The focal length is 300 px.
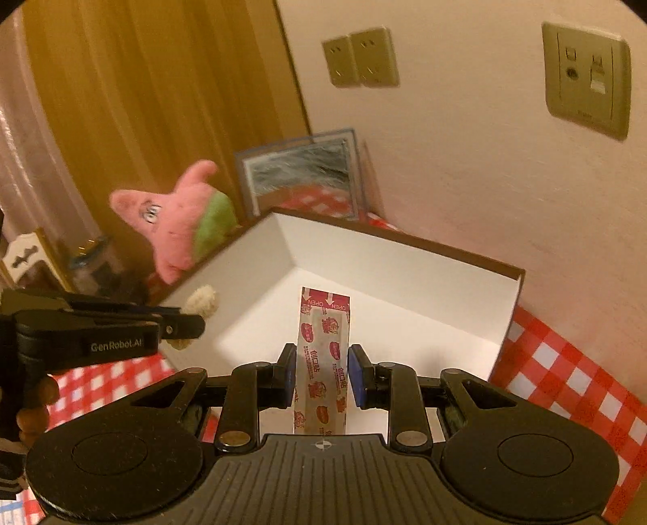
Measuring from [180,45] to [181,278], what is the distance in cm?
44.9

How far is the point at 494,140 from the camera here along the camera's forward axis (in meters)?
0.267

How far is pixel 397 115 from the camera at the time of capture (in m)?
0.381

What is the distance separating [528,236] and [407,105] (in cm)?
23.1

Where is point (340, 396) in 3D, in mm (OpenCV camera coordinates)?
(8, 52, 128)

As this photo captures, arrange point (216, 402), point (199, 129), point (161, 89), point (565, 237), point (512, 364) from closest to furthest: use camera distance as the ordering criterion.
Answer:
1. point (216, 402)
2. point (565, 237)
3. point (512, 364)
4. point (161, 89)
5. point (199, 129)

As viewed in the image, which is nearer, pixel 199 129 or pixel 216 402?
pixel 216 402

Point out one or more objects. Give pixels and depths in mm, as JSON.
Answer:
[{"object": "wrapped adhesive bandage", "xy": [324, 360], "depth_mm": 131}]

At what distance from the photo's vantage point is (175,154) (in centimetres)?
50.7

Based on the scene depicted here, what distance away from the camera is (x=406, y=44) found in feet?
0.928

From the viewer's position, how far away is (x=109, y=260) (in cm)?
43.3

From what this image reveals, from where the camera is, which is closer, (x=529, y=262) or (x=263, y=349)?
(x=529, y=262)

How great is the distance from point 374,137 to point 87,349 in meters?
0.480

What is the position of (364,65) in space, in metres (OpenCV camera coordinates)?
(0.062, -0.318, 0.365)

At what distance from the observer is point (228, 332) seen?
1.381 ft

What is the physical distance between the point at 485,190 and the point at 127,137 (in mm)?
599

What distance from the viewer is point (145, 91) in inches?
16.12

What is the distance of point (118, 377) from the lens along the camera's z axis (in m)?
0.394
